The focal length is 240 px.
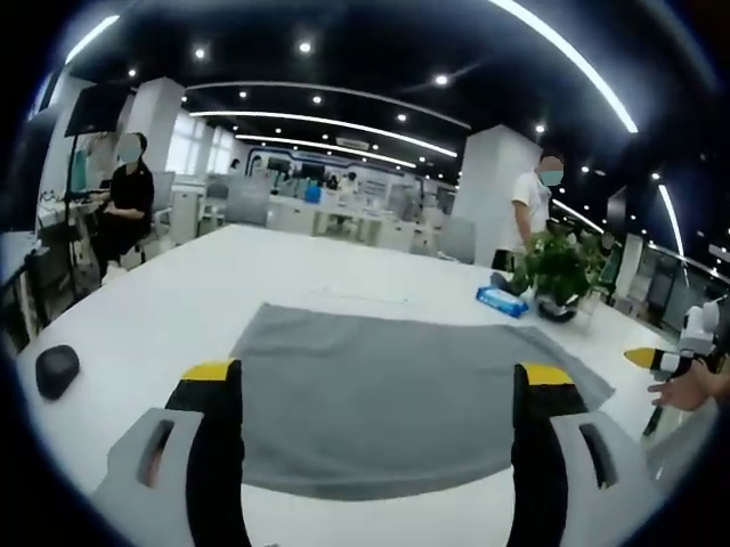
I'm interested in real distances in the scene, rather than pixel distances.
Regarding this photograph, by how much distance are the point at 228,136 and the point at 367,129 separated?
4.05 meters

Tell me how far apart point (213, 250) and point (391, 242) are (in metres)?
2.41

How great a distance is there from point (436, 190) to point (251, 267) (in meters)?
5.39

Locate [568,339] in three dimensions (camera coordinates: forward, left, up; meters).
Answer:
(0.520, -0.575, -0.222)

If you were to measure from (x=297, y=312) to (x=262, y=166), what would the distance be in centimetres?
589.0

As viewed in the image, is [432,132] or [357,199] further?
[432,132]

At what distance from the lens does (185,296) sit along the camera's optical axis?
0.35 meters

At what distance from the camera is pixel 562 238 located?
633 mm

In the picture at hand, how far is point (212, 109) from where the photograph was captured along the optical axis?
3706mm

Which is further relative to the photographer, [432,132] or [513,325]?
[432,132]

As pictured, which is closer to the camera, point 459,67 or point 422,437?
point 422,437

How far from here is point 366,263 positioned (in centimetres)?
85.9

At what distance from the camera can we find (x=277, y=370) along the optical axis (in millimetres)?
268

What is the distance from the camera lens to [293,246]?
86.7 cm

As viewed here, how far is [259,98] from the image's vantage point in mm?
3512

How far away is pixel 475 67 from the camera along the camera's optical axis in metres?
2.01

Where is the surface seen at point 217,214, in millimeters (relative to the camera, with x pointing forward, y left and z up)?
(1950, 1522, 480)
